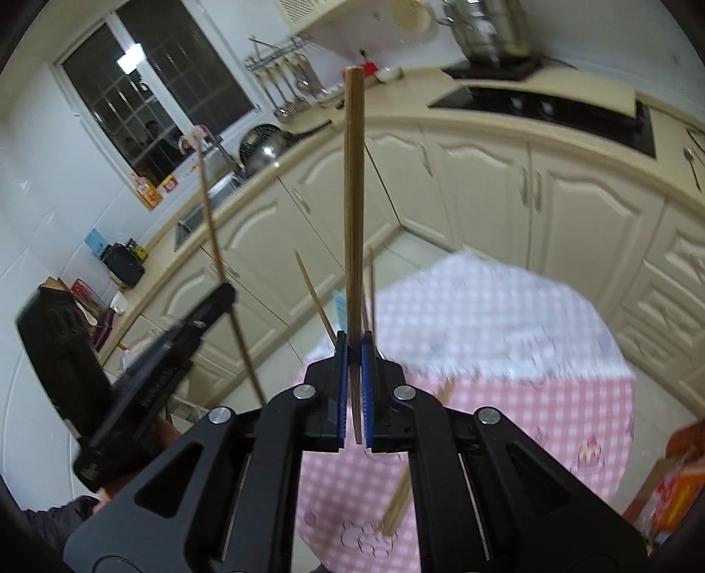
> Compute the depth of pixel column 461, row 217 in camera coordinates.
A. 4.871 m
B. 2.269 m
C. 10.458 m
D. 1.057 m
D
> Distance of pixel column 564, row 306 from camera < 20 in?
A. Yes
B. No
A
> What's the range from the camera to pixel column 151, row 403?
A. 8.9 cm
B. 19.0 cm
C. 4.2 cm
A
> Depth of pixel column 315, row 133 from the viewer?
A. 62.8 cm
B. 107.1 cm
B
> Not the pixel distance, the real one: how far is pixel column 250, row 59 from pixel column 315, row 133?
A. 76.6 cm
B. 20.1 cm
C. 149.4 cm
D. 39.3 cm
A
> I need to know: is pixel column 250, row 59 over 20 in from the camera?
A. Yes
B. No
A
